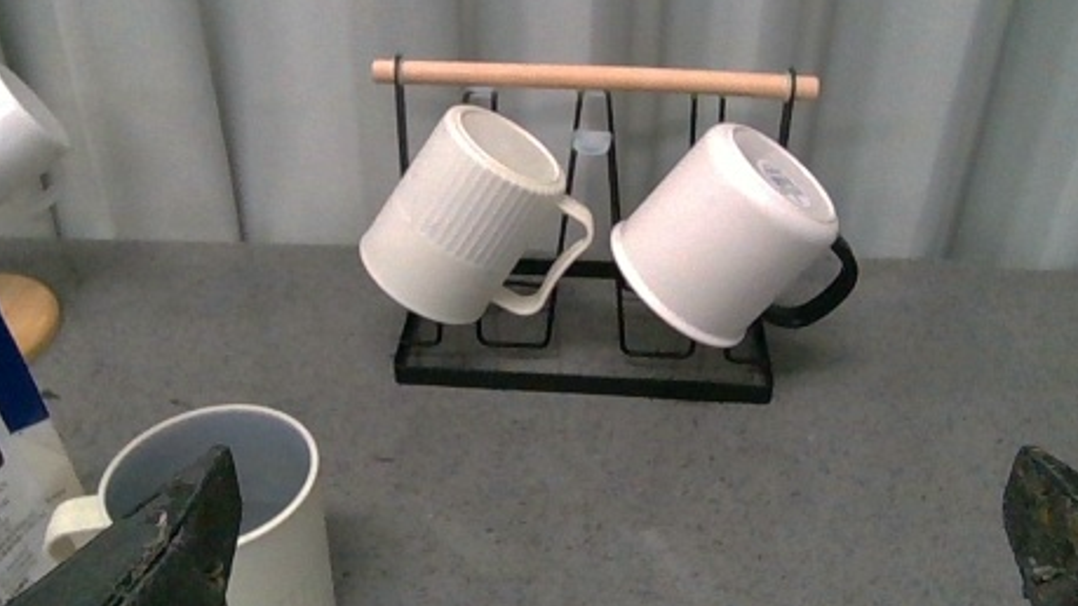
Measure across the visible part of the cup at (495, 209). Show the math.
Physical size ~ 11.4 cm
Edge pixels: (423, 314), (541, 144)
Apparent size = sqrt((541 - 423)**2 + (314 - 144)**2) = 207 px
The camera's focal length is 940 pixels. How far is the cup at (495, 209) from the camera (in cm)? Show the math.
Distance = focal length * physical size / apparent size = 940 * 11.4 / 207 = 51.8 cm
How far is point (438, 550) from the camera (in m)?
0.454
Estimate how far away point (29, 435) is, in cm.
35.3
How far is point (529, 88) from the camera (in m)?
0.541
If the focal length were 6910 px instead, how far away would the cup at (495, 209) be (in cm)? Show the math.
Distance = focal length * physical size / apparent size = 6910 * 11.4 / 207 = 380.6 cm
